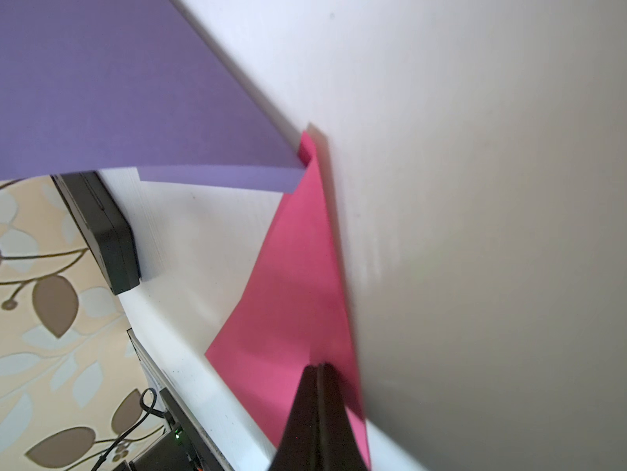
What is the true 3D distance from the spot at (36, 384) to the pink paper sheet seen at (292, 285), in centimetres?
70.9 centimetres
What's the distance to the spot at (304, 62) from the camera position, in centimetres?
5.2 centimetres
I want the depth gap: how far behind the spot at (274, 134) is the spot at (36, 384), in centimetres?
44.1 centimetres
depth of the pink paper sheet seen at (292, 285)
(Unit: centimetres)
8.7 centimetres
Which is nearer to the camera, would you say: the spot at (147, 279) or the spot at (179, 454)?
the spot at (147, 279)
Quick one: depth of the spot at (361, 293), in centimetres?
6.8 centimetres
